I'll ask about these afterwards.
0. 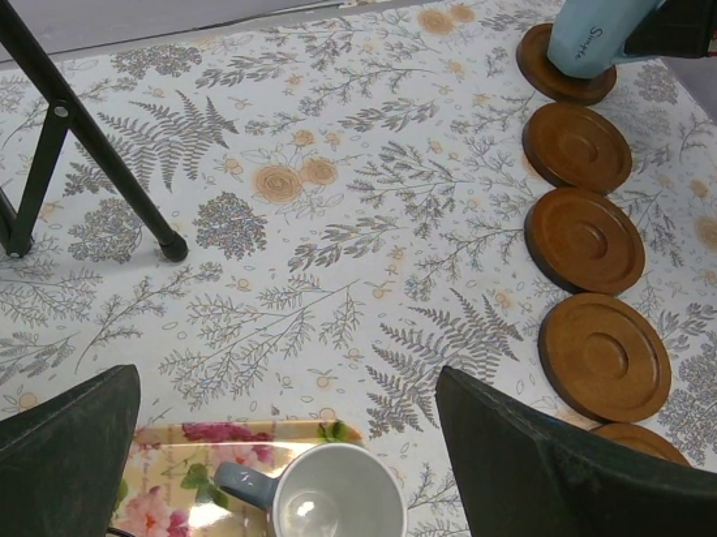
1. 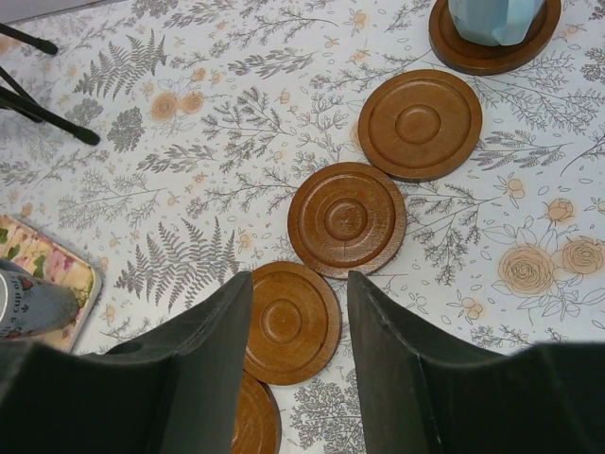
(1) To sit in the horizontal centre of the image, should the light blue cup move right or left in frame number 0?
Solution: left
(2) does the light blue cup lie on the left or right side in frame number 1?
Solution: right
